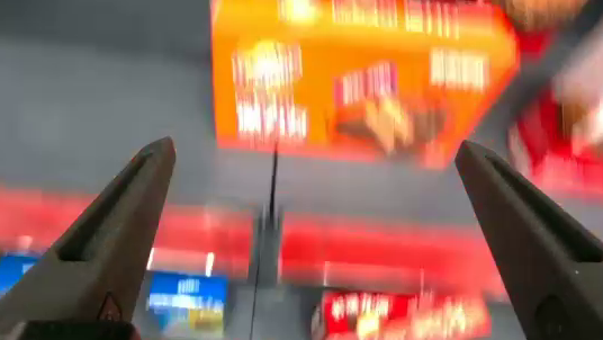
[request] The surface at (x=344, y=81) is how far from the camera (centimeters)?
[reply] 22.8 centimetres or so.
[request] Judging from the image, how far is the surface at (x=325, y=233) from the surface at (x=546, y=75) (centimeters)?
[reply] It's about 29.2 centimetres.
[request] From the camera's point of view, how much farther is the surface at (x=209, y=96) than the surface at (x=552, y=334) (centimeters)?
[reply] The surface at (x=209, y=96) sits 21.7 centimetres further back.
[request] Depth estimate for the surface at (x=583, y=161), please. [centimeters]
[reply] 25.4 centimetres or so.
